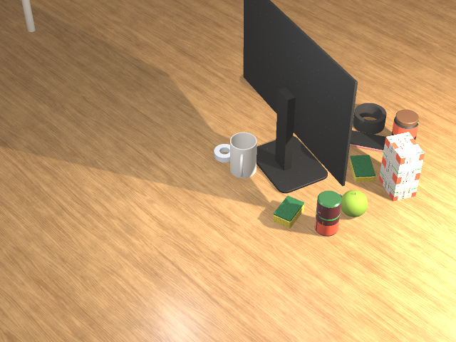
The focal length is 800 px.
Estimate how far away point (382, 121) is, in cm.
255.1
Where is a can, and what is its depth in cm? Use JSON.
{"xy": [328, 213], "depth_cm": 218.2}
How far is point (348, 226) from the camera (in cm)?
227.7
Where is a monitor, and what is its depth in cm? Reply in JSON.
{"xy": [298, 99], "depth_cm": 225.0}
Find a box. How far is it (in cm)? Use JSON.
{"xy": [401, 166], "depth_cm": 225.5}
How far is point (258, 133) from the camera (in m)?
2.58
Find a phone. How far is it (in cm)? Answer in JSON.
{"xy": [368, 141], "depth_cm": 253.1}
